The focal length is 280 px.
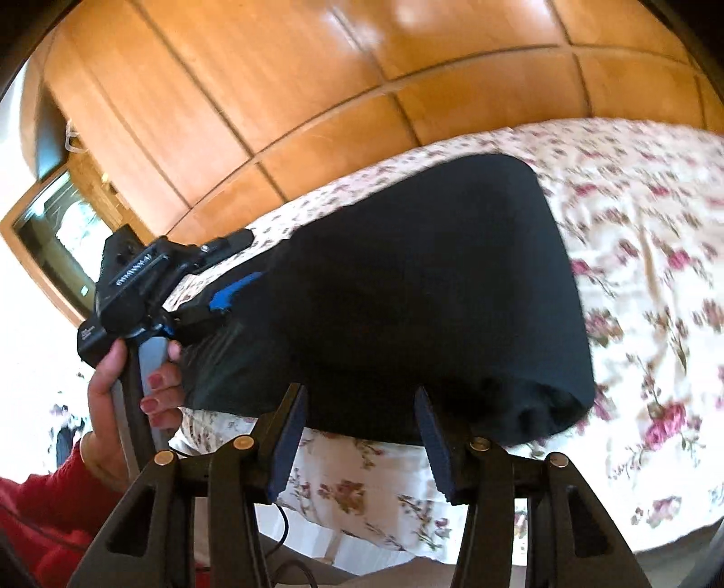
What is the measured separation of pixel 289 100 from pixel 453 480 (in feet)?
2.16

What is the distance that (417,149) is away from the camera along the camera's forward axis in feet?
1.49

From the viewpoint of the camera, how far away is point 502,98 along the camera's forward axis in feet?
1.12

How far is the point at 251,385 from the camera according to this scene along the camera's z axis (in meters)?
0.21

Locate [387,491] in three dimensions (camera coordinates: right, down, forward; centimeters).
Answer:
(1.4, 9.4, 12.6)

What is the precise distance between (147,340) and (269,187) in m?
0.63

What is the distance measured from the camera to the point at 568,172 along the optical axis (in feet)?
0.68

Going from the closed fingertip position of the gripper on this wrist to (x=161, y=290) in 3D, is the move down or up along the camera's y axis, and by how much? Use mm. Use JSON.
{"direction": "up", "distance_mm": 54}

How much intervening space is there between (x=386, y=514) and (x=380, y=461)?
3.3cm

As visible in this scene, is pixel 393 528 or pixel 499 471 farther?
pixel 393 528

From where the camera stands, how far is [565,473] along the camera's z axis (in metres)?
0.05

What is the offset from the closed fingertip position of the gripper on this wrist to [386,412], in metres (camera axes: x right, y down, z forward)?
(0.013, 0.016, 0.014)

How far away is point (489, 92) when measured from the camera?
34.3cm

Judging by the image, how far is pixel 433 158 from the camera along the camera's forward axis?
37.8cm

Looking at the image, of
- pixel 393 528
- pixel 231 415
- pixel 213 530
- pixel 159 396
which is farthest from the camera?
pixel 231 415

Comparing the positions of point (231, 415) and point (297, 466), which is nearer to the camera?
point (297, 466)

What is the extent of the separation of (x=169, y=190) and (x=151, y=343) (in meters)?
0.89

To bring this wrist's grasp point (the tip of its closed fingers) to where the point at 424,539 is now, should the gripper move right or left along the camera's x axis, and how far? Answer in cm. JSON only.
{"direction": "right", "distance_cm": 3.3}

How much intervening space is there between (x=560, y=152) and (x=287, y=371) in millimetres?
391

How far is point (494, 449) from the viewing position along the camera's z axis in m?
0.07

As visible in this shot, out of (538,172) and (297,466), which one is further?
(538,172)

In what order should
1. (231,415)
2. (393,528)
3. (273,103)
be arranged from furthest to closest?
1. (273,103)
2. (231,415)
3. (393,528)

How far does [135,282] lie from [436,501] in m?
0.23

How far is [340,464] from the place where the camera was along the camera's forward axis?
147 mm

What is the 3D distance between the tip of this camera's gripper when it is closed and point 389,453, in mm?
41

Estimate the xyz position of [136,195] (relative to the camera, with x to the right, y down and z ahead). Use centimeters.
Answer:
(-88.3, -47.2, 75.5)

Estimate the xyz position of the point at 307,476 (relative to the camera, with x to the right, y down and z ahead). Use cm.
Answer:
(-3.4, 10.5, 15.6)
